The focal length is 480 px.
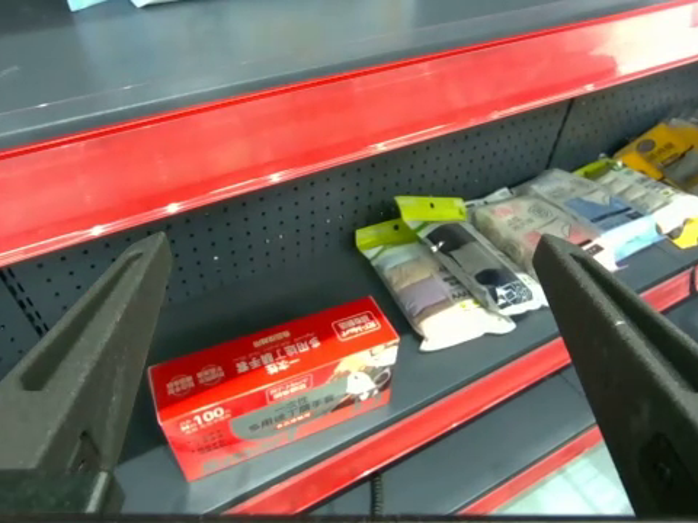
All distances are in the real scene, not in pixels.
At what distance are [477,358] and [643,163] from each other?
557mm

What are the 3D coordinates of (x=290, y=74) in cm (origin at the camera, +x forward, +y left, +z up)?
(21.0, 2.7, 8.3)

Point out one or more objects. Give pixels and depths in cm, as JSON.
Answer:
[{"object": "red box", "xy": [277, 385], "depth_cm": 43.8}]

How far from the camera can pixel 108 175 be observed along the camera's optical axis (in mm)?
183

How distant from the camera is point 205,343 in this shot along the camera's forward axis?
622 mm

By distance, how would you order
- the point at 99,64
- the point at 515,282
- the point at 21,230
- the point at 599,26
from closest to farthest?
1. the point at 21,230
2. the point at 99,64
3. the point at 599,26
4. the point at 515,282

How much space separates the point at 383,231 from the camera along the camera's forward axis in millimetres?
743

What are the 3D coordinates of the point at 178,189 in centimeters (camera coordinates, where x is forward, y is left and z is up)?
(19.9, 7.4, 3.1)

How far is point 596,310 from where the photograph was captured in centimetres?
10.2

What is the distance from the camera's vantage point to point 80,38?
244mm

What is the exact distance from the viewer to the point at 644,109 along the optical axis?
3.083 feet

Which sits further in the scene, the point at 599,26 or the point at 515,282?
the point at 515,282

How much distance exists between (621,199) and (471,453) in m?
0.540

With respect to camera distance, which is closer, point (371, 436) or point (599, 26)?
point (599, 26)

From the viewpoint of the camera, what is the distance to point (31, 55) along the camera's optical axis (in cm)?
22.6

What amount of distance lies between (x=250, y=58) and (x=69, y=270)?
470mm

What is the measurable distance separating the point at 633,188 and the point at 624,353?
858mm

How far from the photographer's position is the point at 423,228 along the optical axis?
0.694 meters
